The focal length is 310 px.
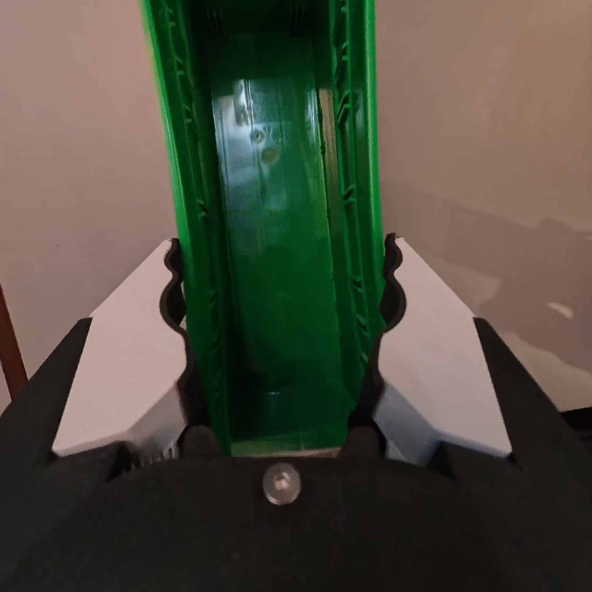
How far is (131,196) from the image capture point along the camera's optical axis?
0.823 feet

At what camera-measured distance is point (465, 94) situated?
0.814 ft

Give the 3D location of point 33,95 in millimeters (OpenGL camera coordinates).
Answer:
(-214, 165, -229)

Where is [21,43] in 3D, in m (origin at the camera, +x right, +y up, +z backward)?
(-0.220, 0.203, -0.220)

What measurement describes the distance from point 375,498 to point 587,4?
395mm

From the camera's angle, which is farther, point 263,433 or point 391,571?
point 263,433

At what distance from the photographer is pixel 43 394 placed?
0.067 metres

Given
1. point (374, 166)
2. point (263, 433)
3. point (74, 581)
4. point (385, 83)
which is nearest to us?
point (74, 581)

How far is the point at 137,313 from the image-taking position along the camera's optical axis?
0.286ft

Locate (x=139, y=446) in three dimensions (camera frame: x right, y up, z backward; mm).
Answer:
(-31, -29, -64)

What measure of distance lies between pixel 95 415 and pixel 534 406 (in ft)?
0.295

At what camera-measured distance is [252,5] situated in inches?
6.73

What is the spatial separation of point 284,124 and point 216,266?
10.8 centimetres

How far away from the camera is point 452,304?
9.4 centimetres

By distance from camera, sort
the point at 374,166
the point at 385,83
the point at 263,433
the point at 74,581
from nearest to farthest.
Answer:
the point at 74,581, the point at 374,166, the point at 263,433, the point at 385,83

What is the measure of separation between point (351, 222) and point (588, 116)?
0.258 m

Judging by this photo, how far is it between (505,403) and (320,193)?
0.168m

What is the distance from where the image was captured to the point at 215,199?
0.613 feet

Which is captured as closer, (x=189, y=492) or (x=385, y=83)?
(x=189, y=492)

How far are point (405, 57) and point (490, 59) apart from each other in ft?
0.231

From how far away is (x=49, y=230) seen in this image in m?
0.253

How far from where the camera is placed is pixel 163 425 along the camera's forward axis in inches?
2.68

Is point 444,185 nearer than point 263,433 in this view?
No
